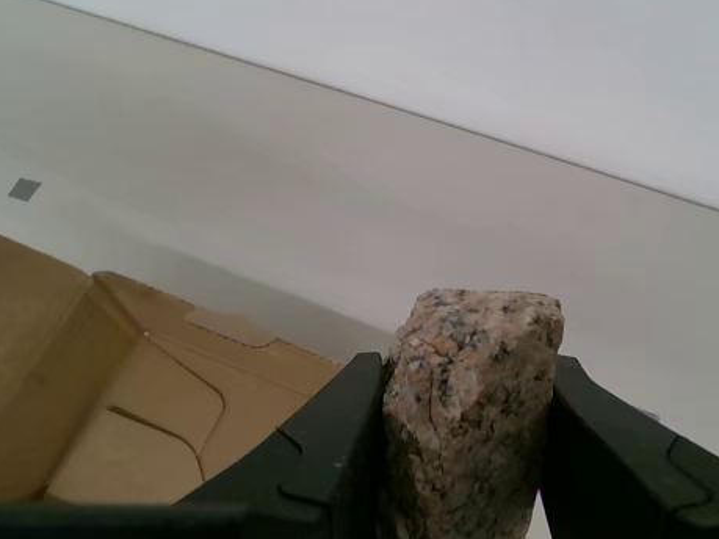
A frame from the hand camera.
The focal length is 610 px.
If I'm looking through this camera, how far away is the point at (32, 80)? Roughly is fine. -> 67 centimeters
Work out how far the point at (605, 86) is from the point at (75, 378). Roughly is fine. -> 48 centimeters
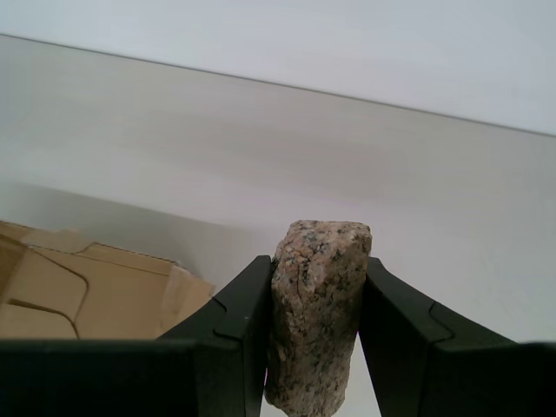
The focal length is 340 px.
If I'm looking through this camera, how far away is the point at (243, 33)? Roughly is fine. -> 44 centimeters
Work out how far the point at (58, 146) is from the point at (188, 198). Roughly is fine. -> 20 centimeters
